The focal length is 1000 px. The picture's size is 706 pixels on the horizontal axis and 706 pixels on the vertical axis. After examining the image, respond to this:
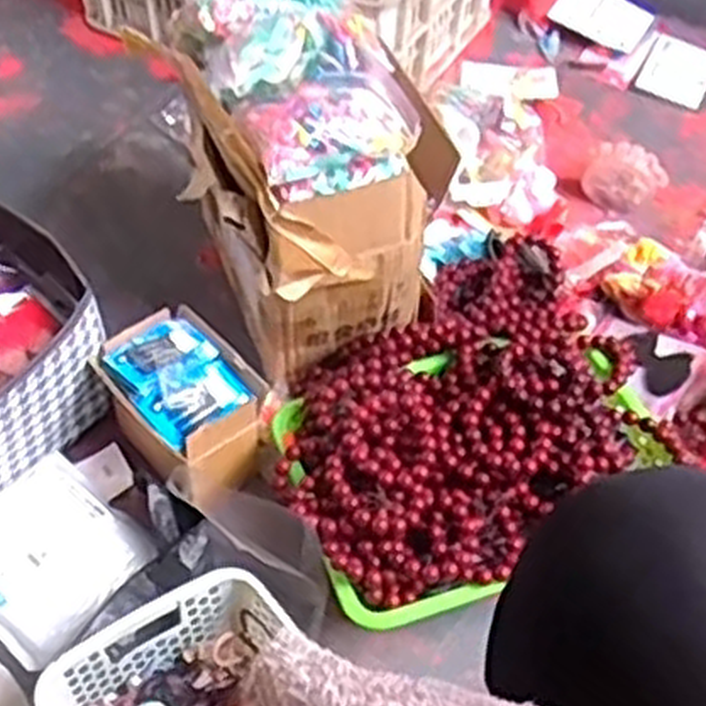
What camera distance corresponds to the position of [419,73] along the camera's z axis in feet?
4.449

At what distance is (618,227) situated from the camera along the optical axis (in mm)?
1220

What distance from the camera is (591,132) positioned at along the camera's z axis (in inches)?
53.84

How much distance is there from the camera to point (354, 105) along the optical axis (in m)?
0.874

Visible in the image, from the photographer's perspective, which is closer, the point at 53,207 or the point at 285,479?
the point at 285,479

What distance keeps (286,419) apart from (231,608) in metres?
0.186

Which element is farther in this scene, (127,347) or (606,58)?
(606,58)

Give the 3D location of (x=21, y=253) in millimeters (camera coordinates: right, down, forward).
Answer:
(-324, -98, 973)

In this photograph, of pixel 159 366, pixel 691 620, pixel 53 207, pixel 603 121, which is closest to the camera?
pixel 691 620

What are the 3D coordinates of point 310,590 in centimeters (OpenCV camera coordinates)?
(-3.6, 20.2, 85.0)

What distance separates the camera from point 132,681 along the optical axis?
2.622 ft

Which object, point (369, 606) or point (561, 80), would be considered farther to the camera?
point (561, 80)

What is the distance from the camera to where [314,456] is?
878mm

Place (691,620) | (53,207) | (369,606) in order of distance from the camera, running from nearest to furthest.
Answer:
(691,620) < (369,606) < (53,207)

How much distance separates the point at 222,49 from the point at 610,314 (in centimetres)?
48.3

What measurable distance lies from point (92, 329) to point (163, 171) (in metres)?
0.429

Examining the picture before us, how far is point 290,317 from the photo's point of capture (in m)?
0.942

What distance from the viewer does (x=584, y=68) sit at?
57.31 inches

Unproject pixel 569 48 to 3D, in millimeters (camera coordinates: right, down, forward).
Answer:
(311, -438, 1482)

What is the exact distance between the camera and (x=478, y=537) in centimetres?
84.1

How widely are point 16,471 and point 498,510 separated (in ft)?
1.443

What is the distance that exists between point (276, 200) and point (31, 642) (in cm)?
42.4
